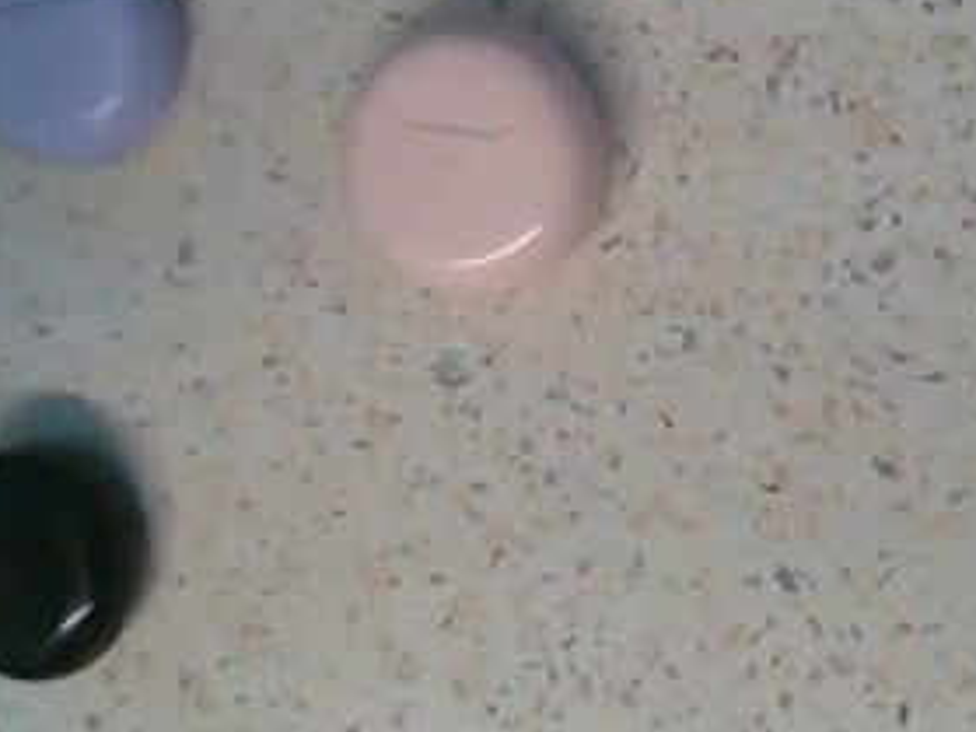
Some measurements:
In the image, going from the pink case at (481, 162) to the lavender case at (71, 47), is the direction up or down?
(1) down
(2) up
(2) up
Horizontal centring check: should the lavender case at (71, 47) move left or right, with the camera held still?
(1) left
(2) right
(2) right
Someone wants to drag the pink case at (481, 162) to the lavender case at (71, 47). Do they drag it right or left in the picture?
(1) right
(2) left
(2) left
